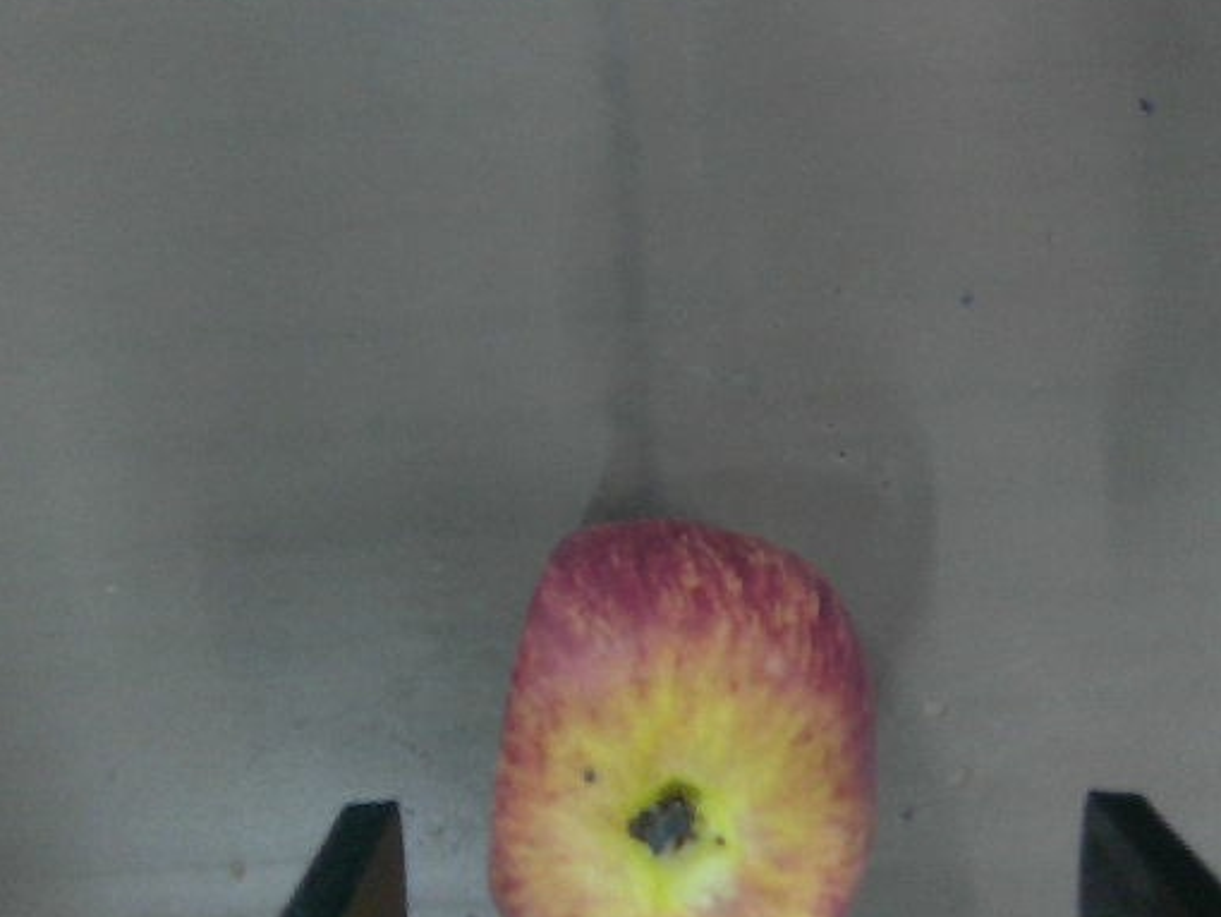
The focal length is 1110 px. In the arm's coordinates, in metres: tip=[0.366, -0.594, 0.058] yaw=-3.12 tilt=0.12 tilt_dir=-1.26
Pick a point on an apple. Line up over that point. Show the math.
Apple: at (688, 784)
Going straight down, the gripper lands at: (735, 824)
Offset right in the image ≈ -0.007 m
Offset up in the image ≈ 0.009 m
Image right, in the arm's axes = (cos(yaw), sin(yaw)) = (cos(-3.12), sin(-3.12)) = (-1.000, -0.022)
Image up, in the arm's axes = (-sin(yaw), cos(yaw)) = (0.022, -1.000)
Move = offset right * image right + offset up * image up = -0.007 * (-1.000, -0.022) + 0.009 * (0.022, -1.000) = (0.007, -0.009) m
New position = tip + move = (0.366, -0.594) + (0.007, -0.009) = (0.373, -0.603) m
Distance to move = sqrt(0.007^2 + (-0.009)^2) = 0.011 m
Already lined up (within 0.02 m)? 0.011 < 0.02, so yes
